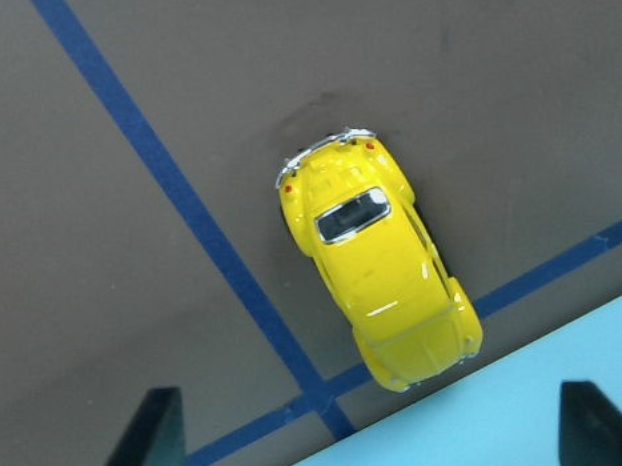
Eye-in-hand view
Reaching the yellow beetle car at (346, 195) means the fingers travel 0.3 centimetres to the left, 4.5 centimetres up and 5.5 centimetres forward.
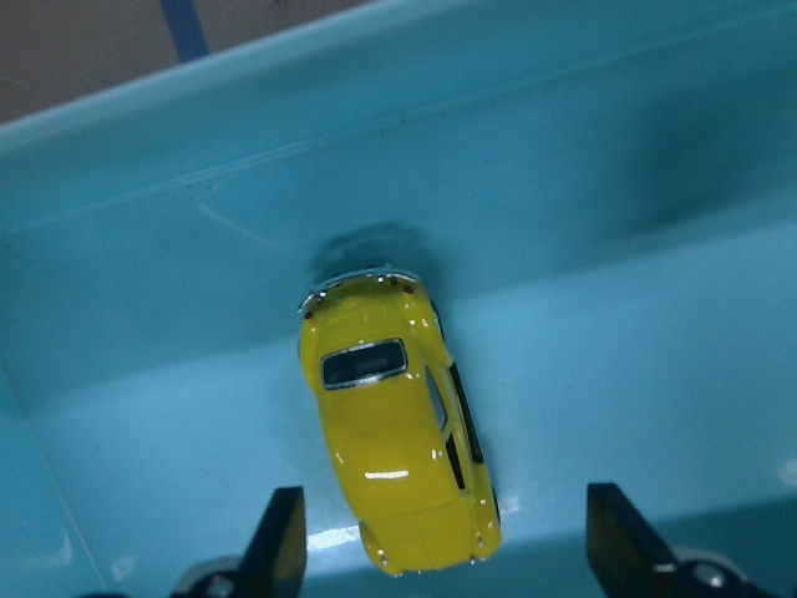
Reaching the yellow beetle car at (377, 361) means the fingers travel 1.8 centimetres to the left, 3.9 centimetres up and 1.0 centimetres forward.
